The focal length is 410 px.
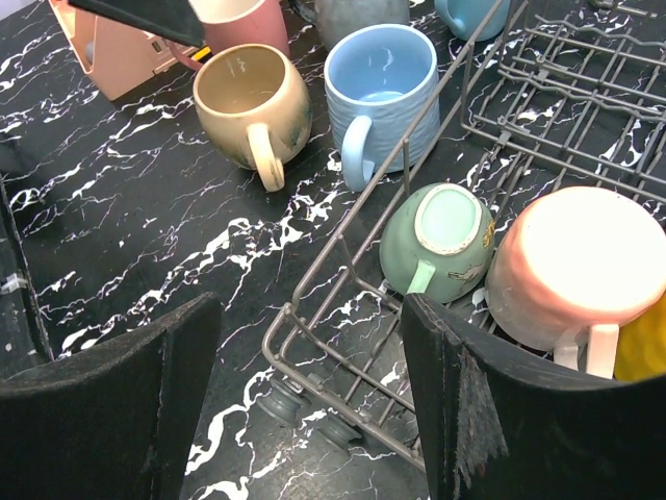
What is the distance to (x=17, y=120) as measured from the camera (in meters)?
0.516

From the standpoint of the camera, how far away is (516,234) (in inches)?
9.29

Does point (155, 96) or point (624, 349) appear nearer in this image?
point (624, 349)

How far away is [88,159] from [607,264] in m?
0.504

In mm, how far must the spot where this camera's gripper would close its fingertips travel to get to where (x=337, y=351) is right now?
186

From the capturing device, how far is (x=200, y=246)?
0.388 m

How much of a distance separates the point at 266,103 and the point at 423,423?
0.279m

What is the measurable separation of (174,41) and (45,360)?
0.998 feet

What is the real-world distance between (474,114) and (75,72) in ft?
1.671

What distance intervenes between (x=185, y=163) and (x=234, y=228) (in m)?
0.107

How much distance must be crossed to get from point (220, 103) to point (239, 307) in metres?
0.187

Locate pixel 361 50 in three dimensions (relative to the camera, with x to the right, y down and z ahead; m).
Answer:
(0.024, -0.178, 0.356)

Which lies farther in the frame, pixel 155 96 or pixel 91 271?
pixel 155 96

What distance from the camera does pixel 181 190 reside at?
42.0 cm

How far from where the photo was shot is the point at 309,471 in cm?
29.2

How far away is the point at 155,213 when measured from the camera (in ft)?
1.358

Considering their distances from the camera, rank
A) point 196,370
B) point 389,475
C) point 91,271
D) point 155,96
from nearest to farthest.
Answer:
point 196,370, point 389,475, point 91,271, point 155,96

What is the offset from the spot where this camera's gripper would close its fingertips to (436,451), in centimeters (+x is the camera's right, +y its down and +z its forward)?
(3.6, 3.7, -3.9)

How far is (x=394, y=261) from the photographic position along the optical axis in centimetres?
29.8

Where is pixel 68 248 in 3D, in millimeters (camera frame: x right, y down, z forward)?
(-272, -6, 415)

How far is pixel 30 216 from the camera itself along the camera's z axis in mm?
443

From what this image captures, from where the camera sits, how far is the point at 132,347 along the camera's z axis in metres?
0.089

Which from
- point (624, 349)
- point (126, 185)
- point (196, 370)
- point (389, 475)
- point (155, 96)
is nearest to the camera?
point (196, 370)

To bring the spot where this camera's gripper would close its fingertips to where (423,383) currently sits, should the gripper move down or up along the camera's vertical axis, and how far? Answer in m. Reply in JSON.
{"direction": "down", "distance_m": 0.022}

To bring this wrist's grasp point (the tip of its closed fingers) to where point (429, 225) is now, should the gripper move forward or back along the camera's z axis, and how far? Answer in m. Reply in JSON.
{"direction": "forward", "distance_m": 0.121}

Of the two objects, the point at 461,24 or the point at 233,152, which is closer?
the point at 233,152

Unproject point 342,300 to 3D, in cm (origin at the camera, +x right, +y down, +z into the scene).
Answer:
(0.8, 3.9, 34.1)
